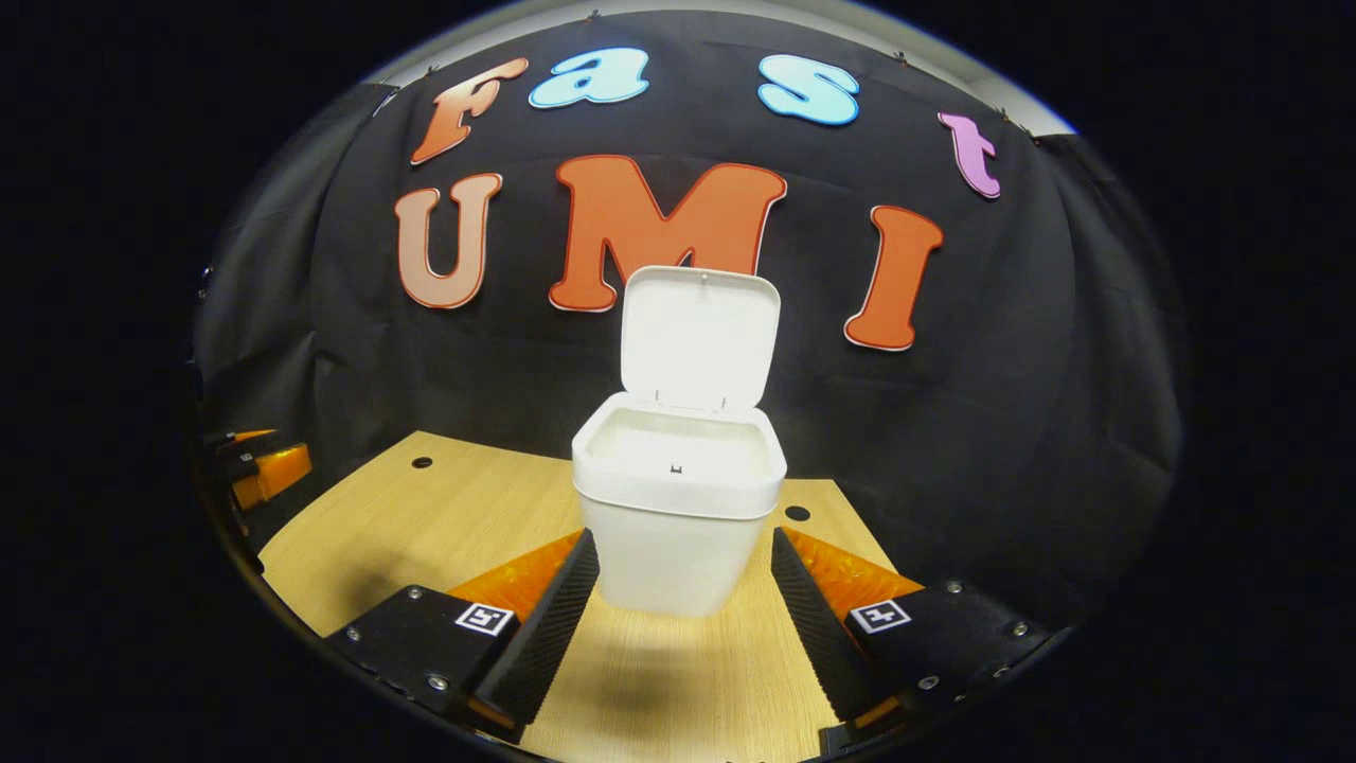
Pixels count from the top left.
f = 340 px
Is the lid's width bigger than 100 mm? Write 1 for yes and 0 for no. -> 1
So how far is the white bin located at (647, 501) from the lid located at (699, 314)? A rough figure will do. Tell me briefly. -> Roughly 241 mm in a straight line.
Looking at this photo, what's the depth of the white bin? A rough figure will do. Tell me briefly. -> 251 mm or so.
